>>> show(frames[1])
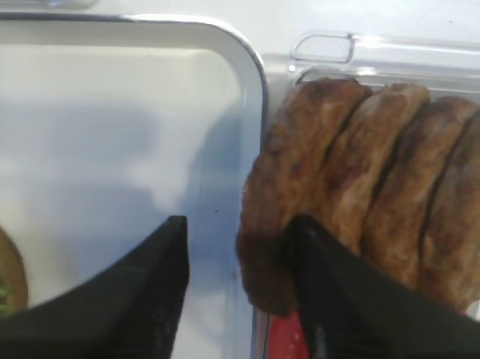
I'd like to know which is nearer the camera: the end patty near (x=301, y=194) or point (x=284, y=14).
the end patty near (x=301, y=194)
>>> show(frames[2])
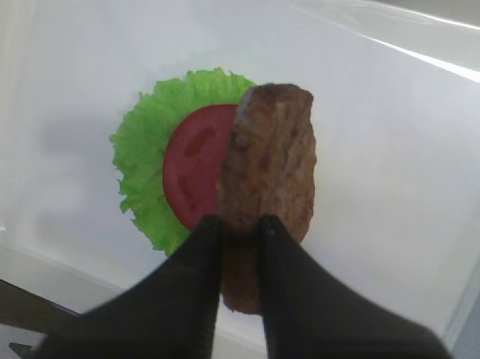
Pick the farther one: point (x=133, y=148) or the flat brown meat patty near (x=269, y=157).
point (x=133, y=148)
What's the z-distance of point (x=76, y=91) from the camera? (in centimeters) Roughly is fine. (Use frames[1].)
around 17 cm
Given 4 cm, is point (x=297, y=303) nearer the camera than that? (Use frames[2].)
no
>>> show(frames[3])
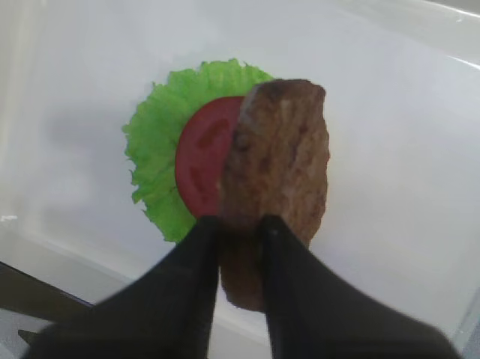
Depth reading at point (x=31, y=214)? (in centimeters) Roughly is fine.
around 28 cm
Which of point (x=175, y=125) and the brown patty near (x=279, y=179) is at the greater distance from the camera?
point (x=175, y=125)
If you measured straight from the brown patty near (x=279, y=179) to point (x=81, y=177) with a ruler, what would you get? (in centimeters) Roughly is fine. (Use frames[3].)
around 19 cm
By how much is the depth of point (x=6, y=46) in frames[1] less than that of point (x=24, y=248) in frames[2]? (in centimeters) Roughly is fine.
11 cm
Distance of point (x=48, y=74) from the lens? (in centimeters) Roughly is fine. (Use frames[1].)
around 17 cm
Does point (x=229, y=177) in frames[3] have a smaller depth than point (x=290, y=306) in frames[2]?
no
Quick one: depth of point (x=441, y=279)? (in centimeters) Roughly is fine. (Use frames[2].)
around 22 cm
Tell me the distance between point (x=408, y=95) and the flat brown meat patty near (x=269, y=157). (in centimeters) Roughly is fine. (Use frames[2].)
around 13 cm
